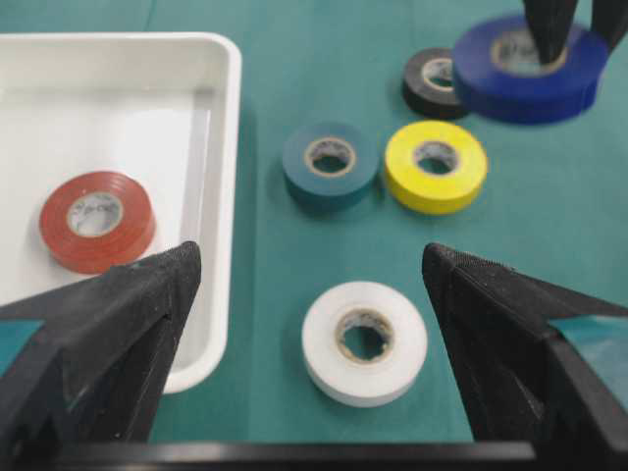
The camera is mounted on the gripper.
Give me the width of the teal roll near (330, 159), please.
Probably around 69 millimetres.
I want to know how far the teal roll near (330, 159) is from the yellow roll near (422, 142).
About 71 millimetres.
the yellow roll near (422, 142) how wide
roughly 74 millimetres
